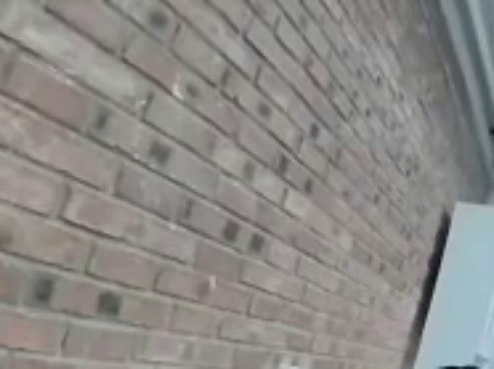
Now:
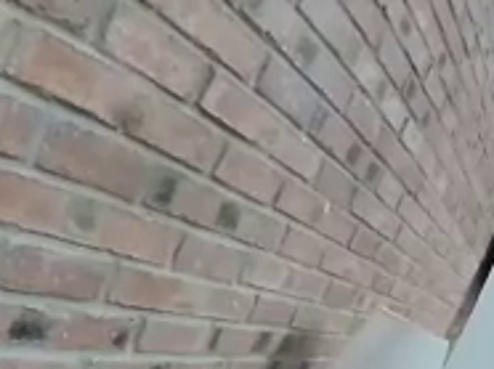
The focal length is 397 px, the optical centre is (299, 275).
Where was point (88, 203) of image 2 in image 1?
out of view
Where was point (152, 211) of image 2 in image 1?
[35, 309]
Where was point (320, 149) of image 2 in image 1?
[193, 233]
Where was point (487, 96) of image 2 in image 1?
[379, 152]
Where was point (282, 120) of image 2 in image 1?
[147, 216]
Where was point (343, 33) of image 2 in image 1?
[196, 130]
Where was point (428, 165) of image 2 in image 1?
[324, 226]
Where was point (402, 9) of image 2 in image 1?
[256, 95]
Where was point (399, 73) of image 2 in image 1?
[266, 152]
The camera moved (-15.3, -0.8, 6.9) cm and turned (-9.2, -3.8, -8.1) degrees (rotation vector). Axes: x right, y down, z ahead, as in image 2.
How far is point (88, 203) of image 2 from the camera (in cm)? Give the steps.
Match in image 1: out of view, so can't triangulate
Depth by eye ≈ 36.1 cm
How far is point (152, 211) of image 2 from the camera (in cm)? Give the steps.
Match in image 1: (35, 309)
Lens distortion: too large to triangulate
Depth by eye ≈ 42.1 cm
